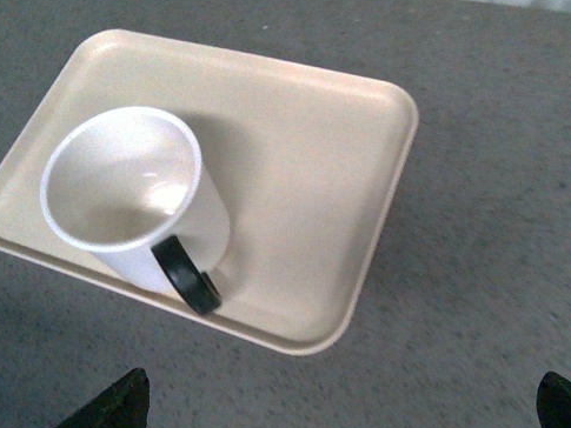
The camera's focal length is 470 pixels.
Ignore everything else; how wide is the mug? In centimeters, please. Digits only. 11.5
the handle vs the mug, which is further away mug
